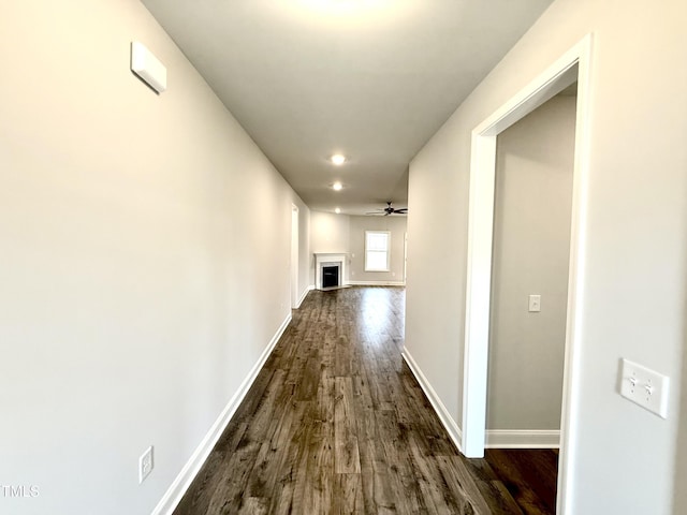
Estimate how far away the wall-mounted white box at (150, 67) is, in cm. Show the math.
Opposite edges: (130, 49), (167, 85)
Physical size ≈ 21.9 cm
Apparent size = √((167 − 130)² + (85 − 49)²) = 52 px
Focal length ≈ 310 px
Depth = focal length × physical size ÷ apparent size = 310 × 21.9 ÷ 52 = 130.6 cm
